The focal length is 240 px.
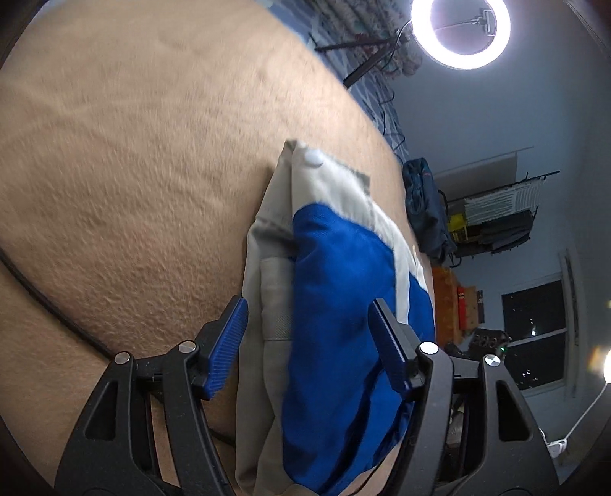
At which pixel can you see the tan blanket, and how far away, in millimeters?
(133, 171), 97 millimeters

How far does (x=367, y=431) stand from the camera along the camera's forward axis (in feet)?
0.318

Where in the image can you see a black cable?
(50, 309)

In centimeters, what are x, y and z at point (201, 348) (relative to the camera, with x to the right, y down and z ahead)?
(-3.8, 3.9, 7.3)

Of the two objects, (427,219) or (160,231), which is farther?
(427,219)

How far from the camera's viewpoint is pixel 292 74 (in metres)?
0.250

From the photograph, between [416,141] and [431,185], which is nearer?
[431,185]

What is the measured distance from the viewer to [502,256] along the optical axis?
276.7 centimetres

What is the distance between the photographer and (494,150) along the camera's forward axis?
164.5 cm

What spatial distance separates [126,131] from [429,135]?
2.184 metres

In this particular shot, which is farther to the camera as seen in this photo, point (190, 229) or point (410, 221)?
point (410, 221)

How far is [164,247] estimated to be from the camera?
10.8cm

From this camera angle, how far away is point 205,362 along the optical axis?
6.8 centimetres

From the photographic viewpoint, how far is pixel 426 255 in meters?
0.630

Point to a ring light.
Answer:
(463, 34)

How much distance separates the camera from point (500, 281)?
275.2 cm

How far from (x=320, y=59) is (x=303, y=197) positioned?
1.401ft

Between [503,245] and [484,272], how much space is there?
117.6 cm

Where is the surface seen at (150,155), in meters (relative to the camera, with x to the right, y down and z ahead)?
(-0.089, -0.049, 0.106)

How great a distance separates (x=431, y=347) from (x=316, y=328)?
0.056 metres

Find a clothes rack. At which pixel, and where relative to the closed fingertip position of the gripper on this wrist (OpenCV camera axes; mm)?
(500, 221), offset (2190, -259, 1844)
